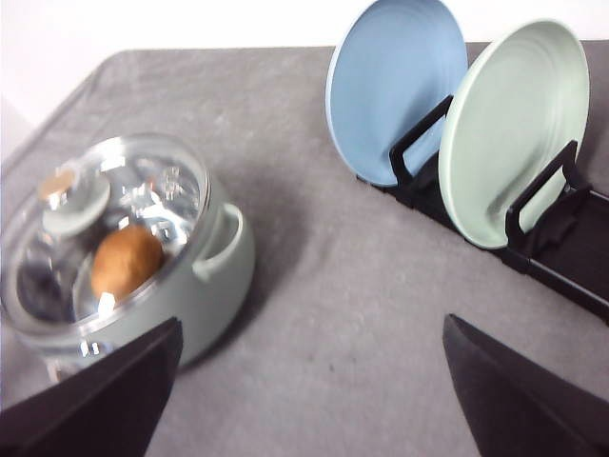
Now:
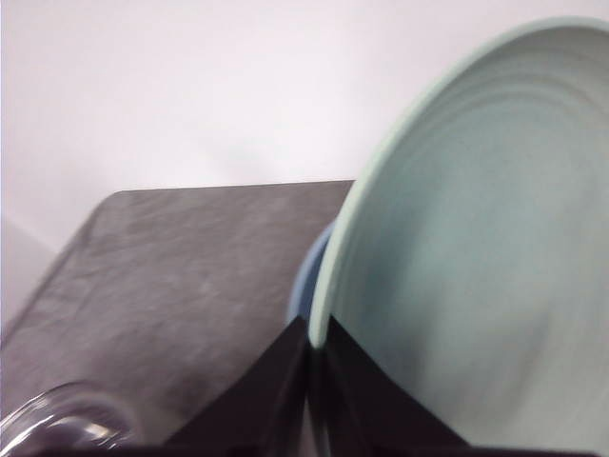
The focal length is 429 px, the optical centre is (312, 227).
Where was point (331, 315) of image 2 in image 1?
on the gripper
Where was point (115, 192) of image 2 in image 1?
[122, 51]
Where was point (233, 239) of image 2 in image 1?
[244, 87]
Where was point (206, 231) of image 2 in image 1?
[217, 81]
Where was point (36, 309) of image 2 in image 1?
[47, 138]
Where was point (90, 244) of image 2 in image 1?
[99, 90]
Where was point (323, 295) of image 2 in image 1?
moved
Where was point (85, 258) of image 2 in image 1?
[94, 100]
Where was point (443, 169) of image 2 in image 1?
out of view
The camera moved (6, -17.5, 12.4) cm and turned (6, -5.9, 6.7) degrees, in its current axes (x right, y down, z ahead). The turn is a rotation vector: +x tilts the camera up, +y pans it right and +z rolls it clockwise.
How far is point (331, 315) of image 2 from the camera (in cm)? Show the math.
Match in image 1: it moves with the camera, so can't triangulate
Depth ≈ 12.3 cm
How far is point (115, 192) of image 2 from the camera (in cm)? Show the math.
Match in image 1: (122, 51)
Lens distortion: small
With the camera's turn undone = (122, 51) rotated by (-6, 5.9, -6.7) degrees = (163, 126)
Disparity in y = 126 - 192 = -66 px
Pixels from centre = 126 - 227 = -101 px
Depth = (focal length × move down - pixels from centre × move ahead) / disparity = (429 × (-17.5) - (-101) × 12.4) / (-66) = (-7507.5 - (-1252.4)) / (-66) = -6255.1 / (-66) = 94.8 cm
